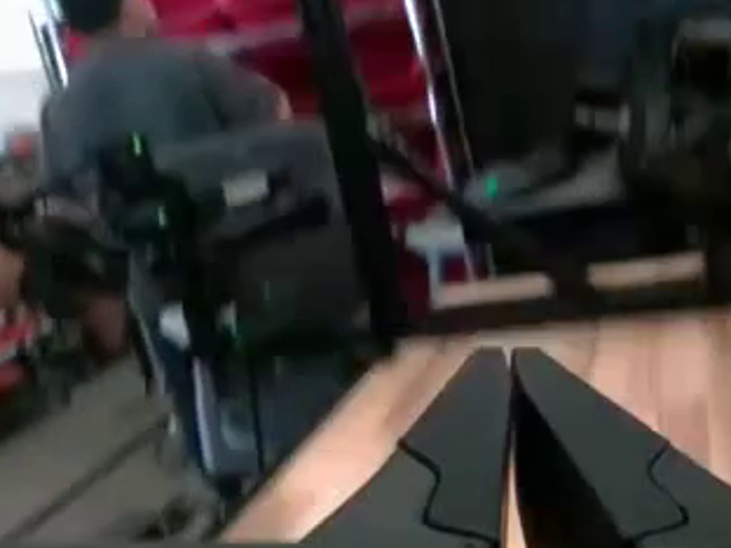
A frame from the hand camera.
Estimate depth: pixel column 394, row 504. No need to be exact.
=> 0.06 meters.
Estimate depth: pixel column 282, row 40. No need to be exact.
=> 2.51 meters.
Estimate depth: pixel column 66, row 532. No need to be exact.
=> 2.72 meters.
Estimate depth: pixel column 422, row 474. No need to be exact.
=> 0.07 meters.
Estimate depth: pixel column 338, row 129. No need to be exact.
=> 0.82 meters.
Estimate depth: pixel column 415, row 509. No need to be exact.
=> 0.06 meters.
